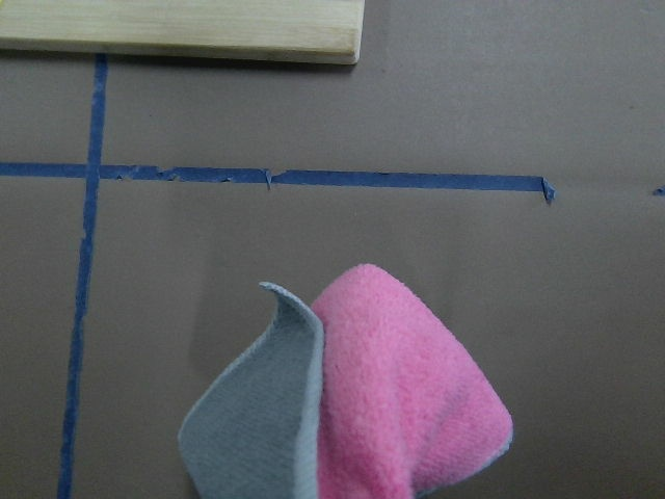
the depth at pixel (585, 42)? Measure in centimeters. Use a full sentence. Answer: From the viewpoint of this photo, pixel (585, 42) is 31.5 cm away.
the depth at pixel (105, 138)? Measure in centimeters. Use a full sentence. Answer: From the viewpoint of this photo, pixel (105, 138) is 33.9 cm away.
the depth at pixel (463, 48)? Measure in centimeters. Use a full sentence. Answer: From the viewpoint of this photo, pixel (463, 48) is 32.2 cm away.
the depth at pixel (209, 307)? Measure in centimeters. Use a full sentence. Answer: From the viewpoint of this photo, pixel (209, 307) is 32.5 cm away.
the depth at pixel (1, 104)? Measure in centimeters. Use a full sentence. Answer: From the viewpoint of this photo, pixel (1, 104) is 34.8 cm away.
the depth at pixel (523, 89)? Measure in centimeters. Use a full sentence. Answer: From the viewpoint of this photo, pixel (523, 89) is 31.7 cm away.
